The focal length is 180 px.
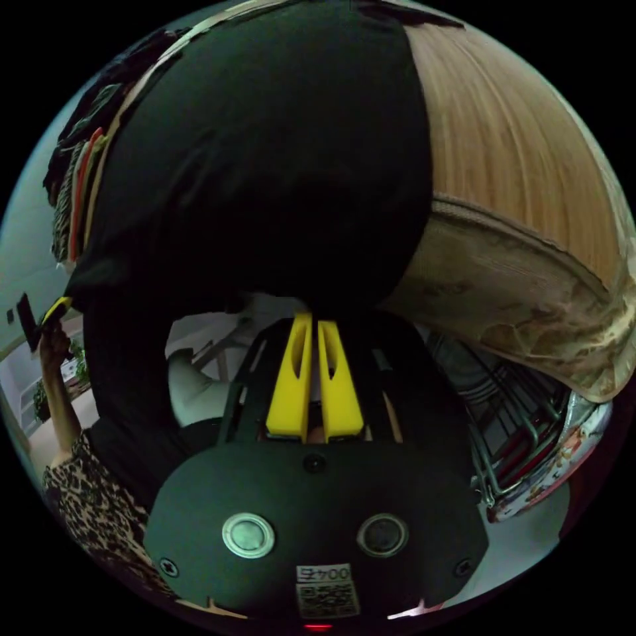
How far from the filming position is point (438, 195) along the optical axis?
0.248ft

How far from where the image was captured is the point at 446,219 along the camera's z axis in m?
0.080

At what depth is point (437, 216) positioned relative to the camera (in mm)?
80
